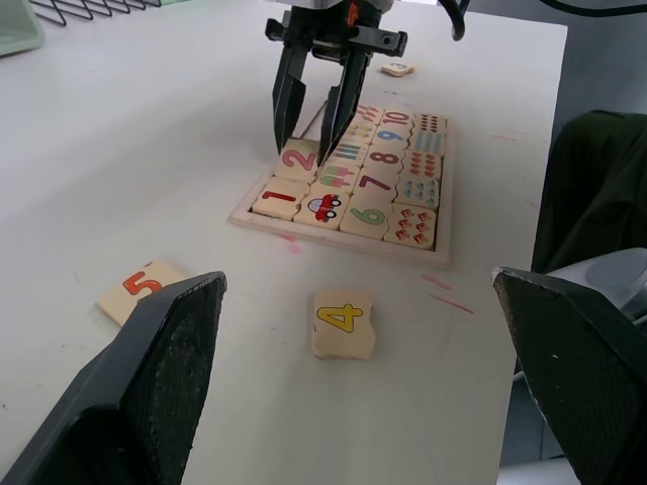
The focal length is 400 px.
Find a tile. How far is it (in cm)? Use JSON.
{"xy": [342, 328], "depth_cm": 18.3}
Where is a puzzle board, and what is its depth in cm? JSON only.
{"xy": [378, 199], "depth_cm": 26.2}
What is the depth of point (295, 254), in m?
0.228
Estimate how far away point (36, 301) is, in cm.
19.3
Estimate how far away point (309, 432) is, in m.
0.153
